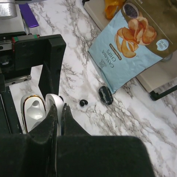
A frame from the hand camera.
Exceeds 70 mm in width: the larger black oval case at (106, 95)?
No.
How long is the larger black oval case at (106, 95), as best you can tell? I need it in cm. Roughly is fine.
~7 cm.
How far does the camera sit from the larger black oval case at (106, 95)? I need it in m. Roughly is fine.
~0.47 m.
